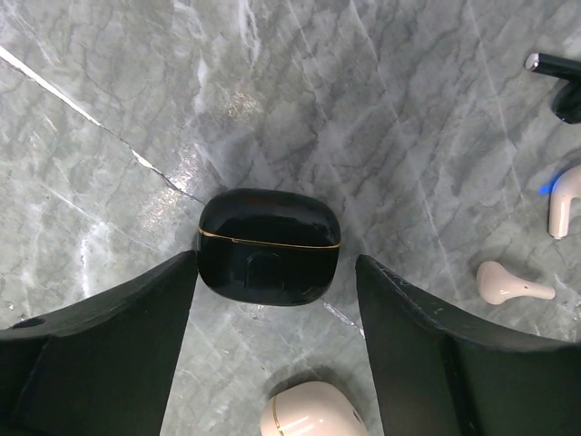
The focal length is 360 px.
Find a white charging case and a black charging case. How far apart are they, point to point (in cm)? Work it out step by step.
White charging case: pixel (313, 411), depth: about 15.9 cm
Black charging case: pixel (269, 245), depth: about 12.5 cm
Offset across the image: about 7.9 cm
Depth offset = 15.9 - 12.5 = 3.4 cm
Distance = sqrt(offset across the image^2 + depth offset^2) = sqrt(7.9^2 + 3.4^2) = 8.6 cm
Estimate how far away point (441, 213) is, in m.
0.143
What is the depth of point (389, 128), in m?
0.132
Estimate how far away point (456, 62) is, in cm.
12.3
